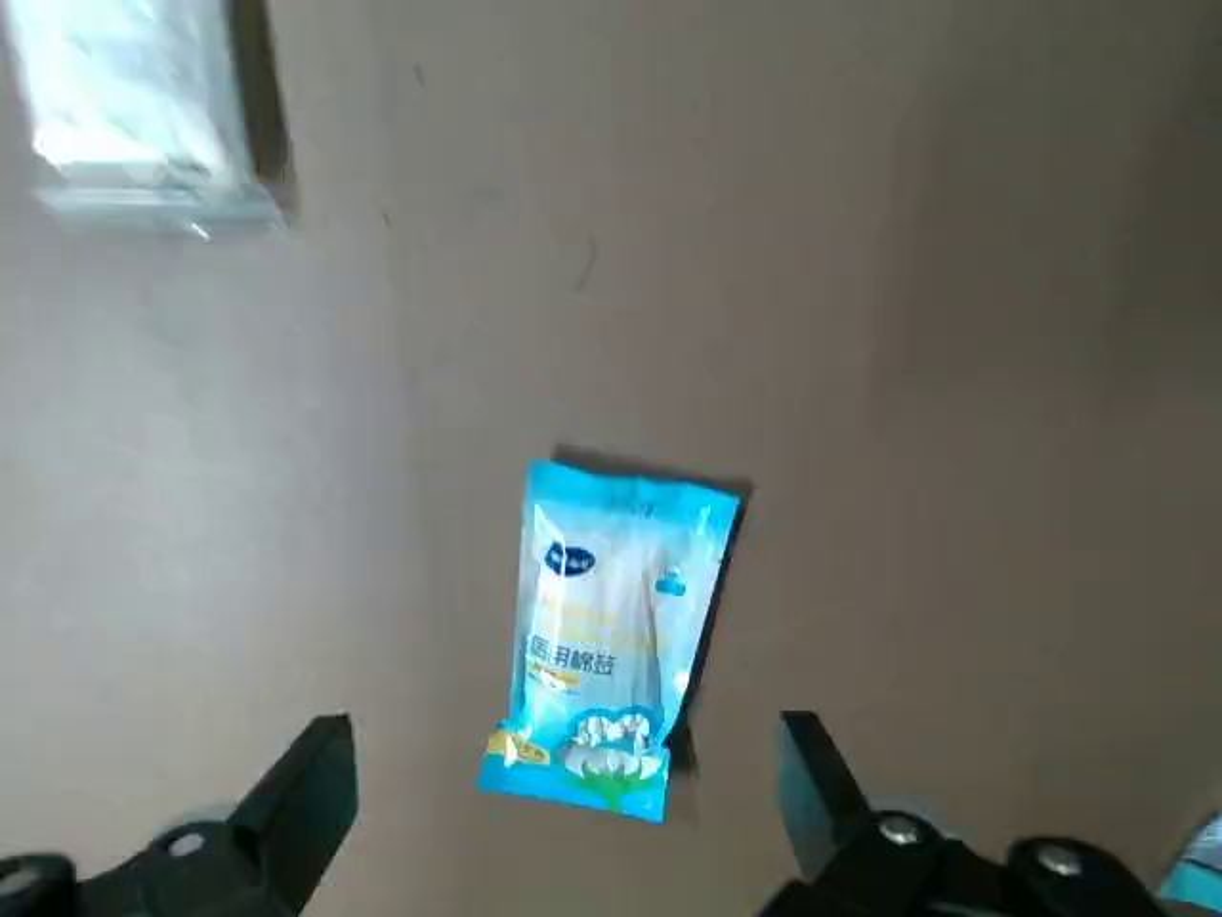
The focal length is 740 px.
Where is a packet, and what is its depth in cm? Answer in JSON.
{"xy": [621, 553], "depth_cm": 34.0}
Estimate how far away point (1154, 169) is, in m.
0.290
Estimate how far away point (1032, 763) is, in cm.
37.5
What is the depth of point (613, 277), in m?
0.309
